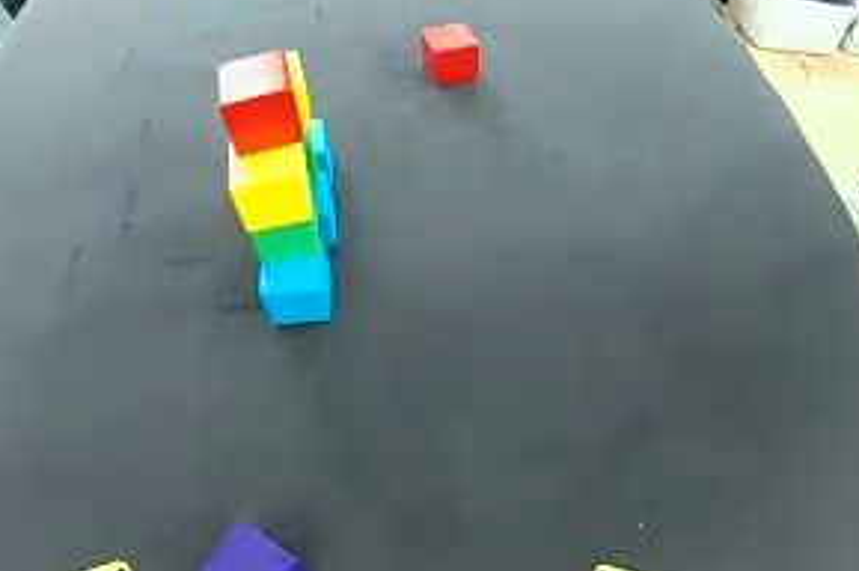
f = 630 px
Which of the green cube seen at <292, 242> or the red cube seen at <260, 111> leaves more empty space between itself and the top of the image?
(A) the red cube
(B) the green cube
B
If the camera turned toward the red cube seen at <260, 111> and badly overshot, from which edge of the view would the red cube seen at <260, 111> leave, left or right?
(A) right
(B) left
A
